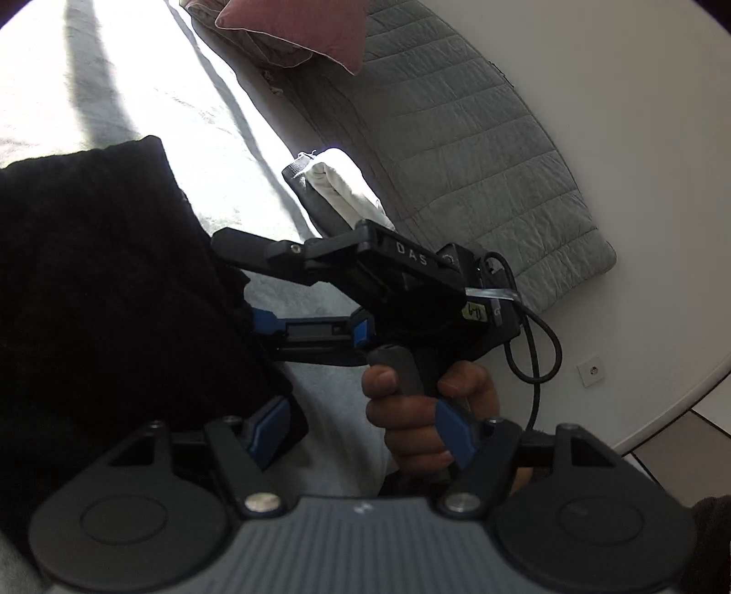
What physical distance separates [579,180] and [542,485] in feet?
3.740

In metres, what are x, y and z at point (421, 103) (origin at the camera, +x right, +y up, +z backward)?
(0.176, 0.664, -0.873)

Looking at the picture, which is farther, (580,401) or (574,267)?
(580,401)

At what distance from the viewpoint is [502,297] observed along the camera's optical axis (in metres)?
0.213

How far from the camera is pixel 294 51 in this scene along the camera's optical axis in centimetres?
81.3

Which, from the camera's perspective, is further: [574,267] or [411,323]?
[574,267]

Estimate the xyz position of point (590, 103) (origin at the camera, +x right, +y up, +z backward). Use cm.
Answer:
(78.2, 75.7, -79.9)

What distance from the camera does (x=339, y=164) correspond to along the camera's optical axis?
547 mm

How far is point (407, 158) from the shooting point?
869mm

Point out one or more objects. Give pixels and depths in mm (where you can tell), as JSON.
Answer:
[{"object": "folded black garment", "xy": [105, 283]}, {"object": "pink pillow", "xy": [301, 27]}, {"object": "grey bed sheet", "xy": [160, 92], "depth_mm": 265}, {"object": "grey quilted blanket", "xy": [457, 136], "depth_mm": 867}]

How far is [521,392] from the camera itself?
1.005 metres

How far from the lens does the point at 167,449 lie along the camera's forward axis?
0.072 metres

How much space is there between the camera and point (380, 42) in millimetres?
900

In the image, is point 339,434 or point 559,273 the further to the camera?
point 559,273

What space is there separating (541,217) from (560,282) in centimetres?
19.4

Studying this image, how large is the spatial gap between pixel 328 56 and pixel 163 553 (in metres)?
0.974

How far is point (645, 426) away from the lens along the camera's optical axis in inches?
33.82

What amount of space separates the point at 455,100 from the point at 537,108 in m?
0.299
